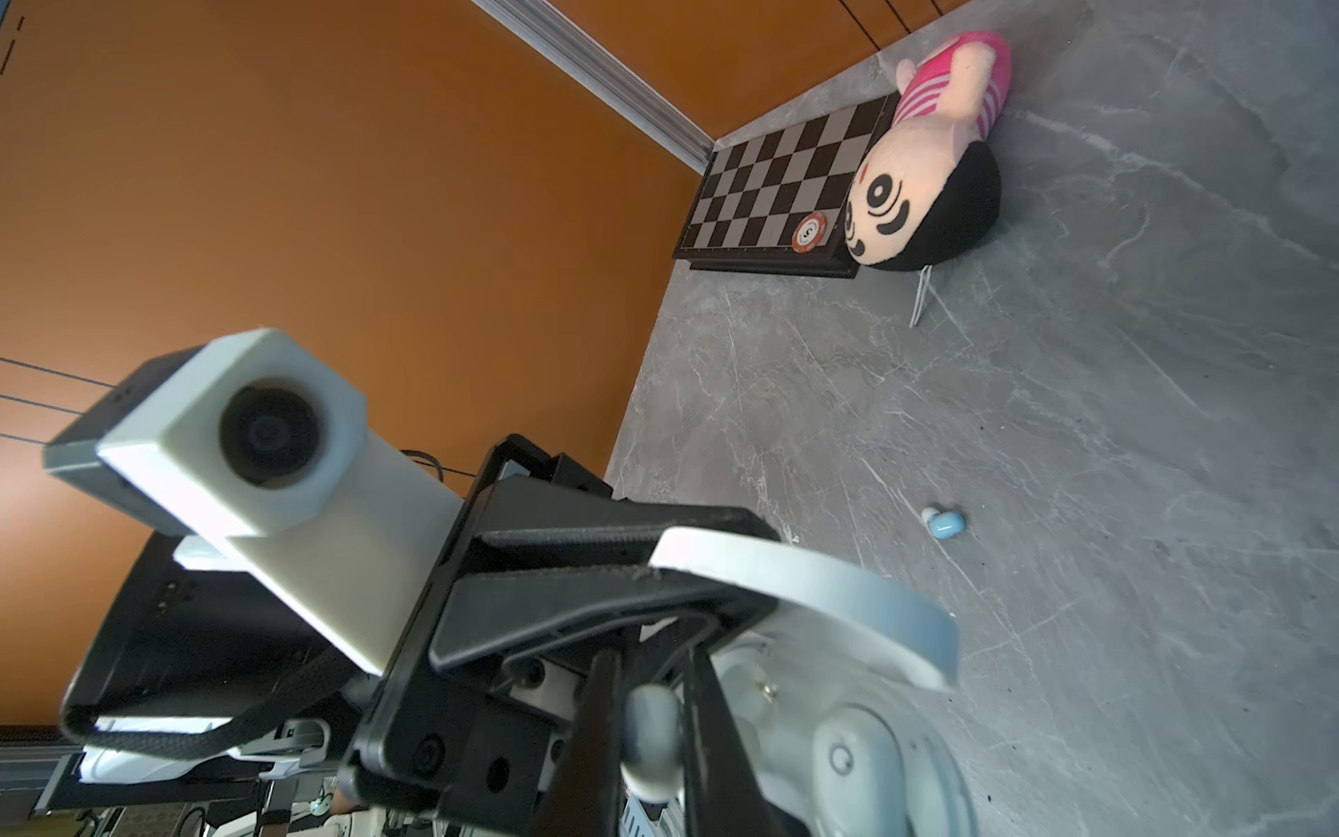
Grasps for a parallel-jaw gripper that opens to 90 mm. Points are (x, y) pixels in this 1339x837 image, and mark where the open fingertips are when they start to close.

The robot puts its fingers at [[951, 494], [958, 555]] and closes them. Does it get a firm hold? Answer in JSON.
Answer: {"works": true}

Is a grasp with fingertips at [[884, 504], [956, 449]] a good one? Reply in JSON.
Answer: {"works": false, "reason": "misses"}

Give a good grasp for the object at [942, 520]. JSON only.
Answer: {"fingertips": [[921, 537], [971, 500]]}

